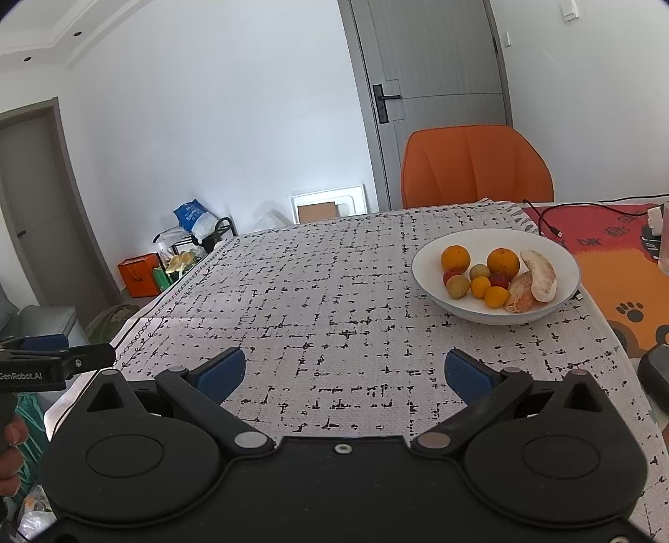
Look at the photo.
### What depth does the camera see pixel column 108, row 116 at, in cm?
Somewhere near 174 centimetres.

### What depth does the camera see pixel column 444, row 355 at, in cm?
Somewhere near 28 centimetres.

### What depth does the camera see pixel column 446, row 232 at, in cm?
Somewhere near 52 centimetres.

